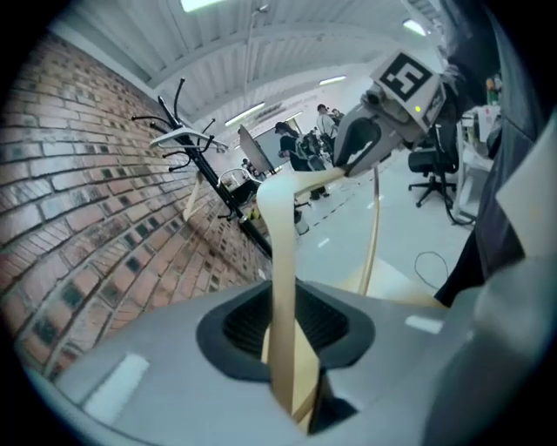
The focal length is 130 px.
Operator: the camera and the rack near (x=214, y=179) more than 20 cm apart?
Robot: Yes.
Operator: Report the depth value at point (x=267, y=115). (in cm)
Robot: ~334.8 cm.
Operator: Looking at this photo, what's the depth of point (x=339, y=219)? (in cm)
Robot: ~161.4 cm.
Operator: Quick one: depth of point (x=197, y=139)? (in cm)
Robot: ~48.5 cm.
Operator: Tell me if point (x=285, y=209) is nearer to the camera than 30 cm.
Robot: Yes.
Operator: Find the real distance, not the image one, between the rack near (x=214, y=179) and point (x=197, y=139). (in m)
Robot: ~0.205 m.
